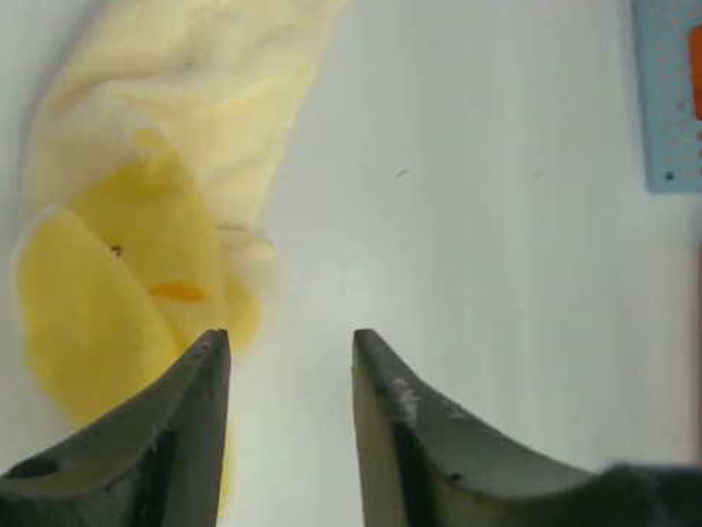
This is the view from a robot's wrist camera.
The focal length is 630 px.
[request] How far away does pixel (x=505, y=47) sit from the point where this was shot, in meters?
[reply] Approximately 0.516 meters.
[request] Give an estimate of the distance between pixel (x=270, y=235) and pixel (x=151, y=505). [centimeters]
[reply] 33.0 centimeters or so.
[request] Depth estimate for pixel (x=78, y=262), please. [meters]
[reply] That's 0.273 meters.
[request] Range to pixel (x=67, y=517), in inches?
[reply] Around 1.7 inches.
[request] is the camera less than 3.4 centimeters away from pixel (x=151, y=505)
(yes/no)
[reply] no
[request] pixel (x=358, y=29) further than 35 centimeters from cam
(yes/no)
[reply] yes
